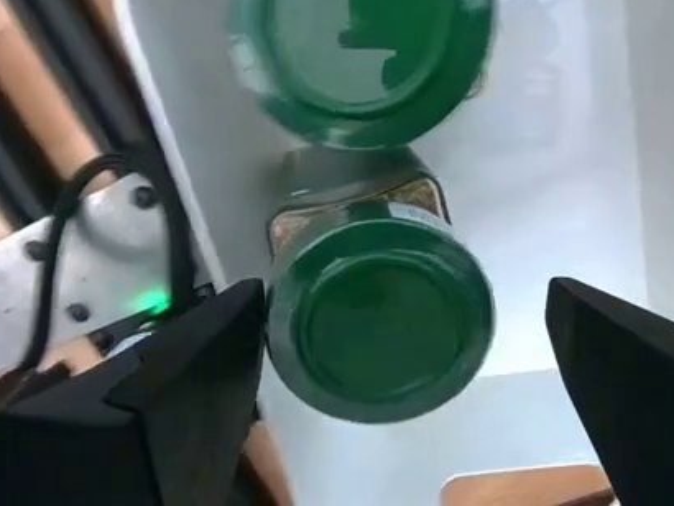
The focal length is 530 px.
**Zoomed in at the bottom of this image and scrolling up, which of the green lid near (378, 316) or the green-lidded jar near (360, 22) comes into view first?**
the green lid

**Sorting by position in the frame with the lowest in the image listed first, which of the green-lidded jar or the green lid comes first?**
the green lid

